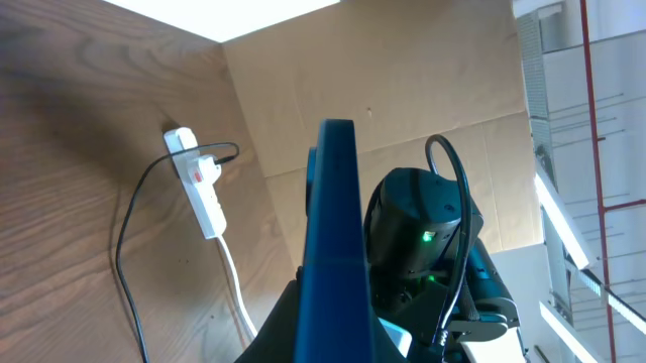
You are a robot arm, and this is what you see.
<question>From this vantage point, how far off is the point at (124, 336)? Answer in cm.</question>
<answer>The camera is 37.9 centimeters from the point at (124, 336).</answer>
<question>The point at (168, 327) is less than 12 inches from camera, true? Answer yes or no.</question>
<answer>No.</answer>
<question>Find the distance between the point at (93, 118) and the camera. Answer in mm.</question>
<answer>I'd estimate 412 millimeters.</answer>
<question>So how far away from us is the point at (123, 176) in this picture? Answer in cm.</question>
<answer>About 43.9 centimeters.</answer>
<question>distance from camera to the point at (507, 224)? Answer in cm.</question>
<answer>Maybe 95.7 centimeters.</answer>
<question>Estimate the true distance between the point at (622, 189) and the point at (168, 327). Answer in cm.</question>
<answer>370.8 centimeters or so.</answer>
